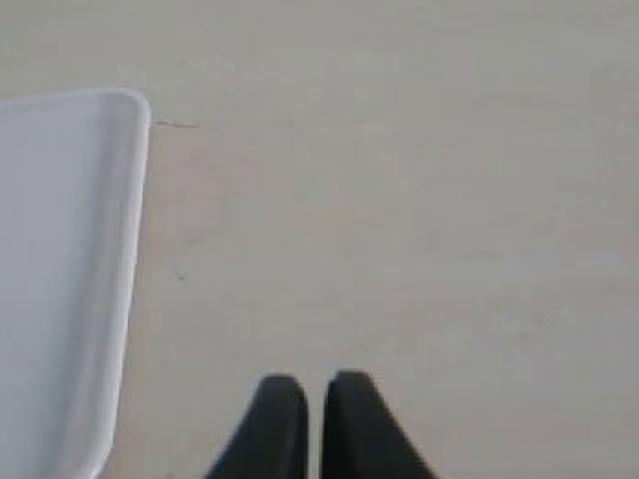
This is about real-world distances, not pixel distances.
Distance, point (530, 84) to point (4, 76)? Point (530, 84) and point (4, 76) sit about 30.4 cm from each other.
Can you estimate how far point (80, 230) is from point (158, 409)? Measured point to point, point (158, 409) and point (80, 230) are 11.8 cm apart.
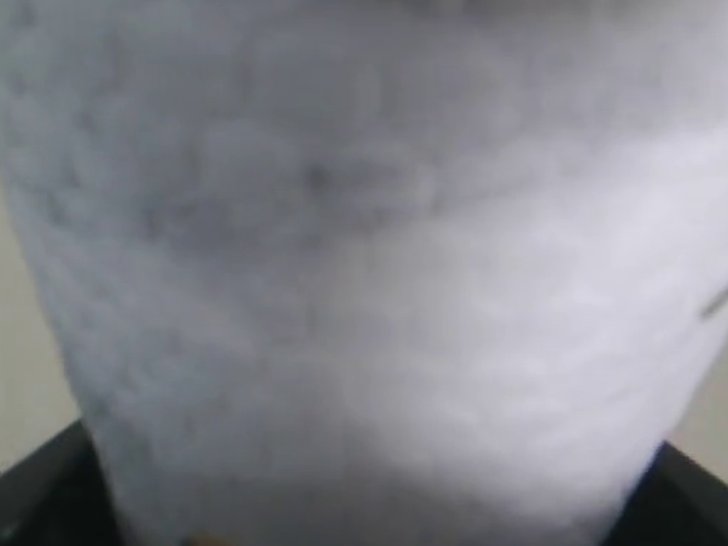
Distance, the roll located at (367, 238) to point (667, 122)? The roll located at (367, 238) and point (667, 122) sit about 2.3 cm from each other.
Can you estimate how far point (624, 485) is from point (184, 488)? Measured point to point, point (184, 488) and point (624, 485) are 4.9 cm apart.
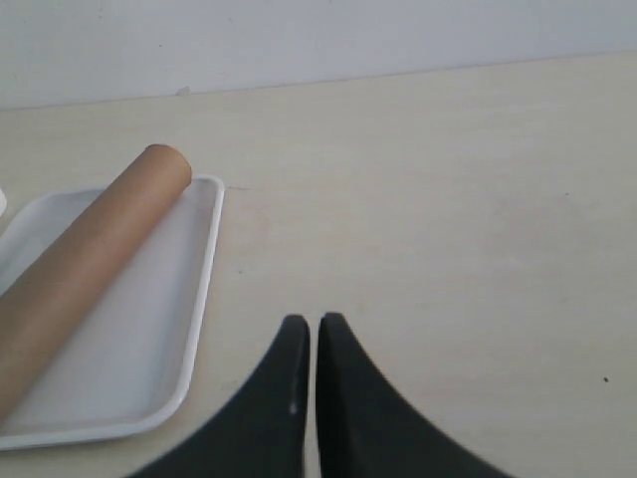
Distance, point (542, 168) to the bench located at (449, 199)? Point (542, 168) and the bench located at (449, 199) sit about 9.7 cm from each other.
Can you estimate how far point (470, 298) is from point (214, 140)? Measured point to point, point (214, 140) and point (470, 298) are 35.2 cm apart.
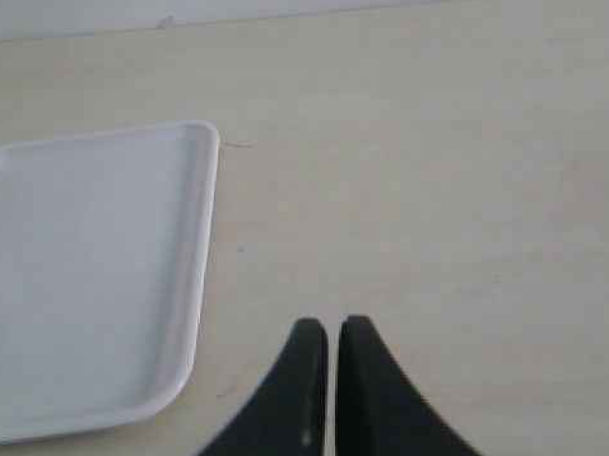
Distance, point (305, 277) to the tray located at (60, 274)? Point (305, 277) and the tray located at (60, 274) sit about 15.3 cm from each other.
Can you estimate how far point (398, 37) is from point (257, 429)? Measured point to point, point (257, 429) and point (398, 37) are 55.5 cm apart.
